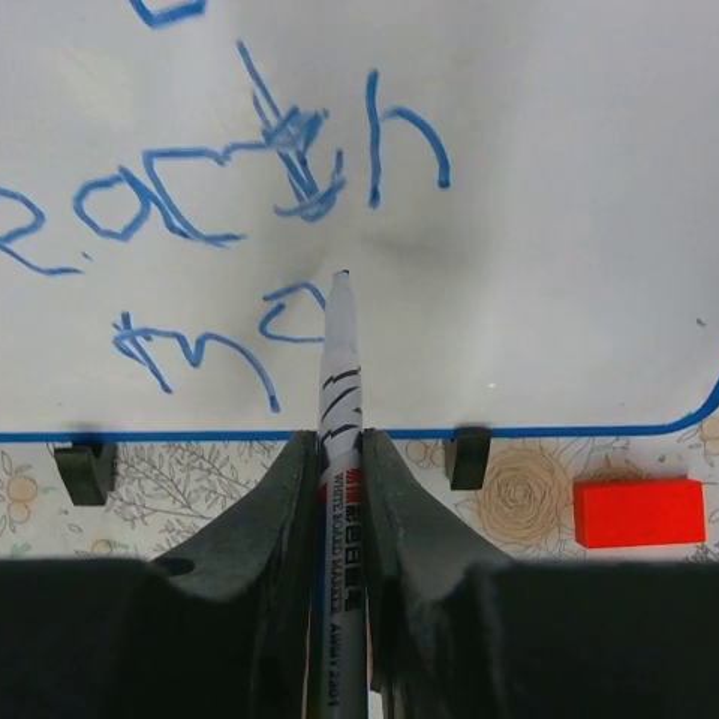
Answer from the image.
What does the red block seen at (638, 513) measure lengthwise in mm? Answer: 52
More than 10 mm wide: is that true of the red block seen at (638, 513)? Answer: Yes
Which object, the marker seen at (339, 640) or the whiteboard seen at (78, 183), has more distance to the camera? Answer: whiteboard
Tell me how far it is between the whiteboard seen at (78, 183) and the red block seen at (638, 513). [mm] Answer: 240
How far is the red block seen at (638, 513) from me, looking through this camera in mm? Answer: 264
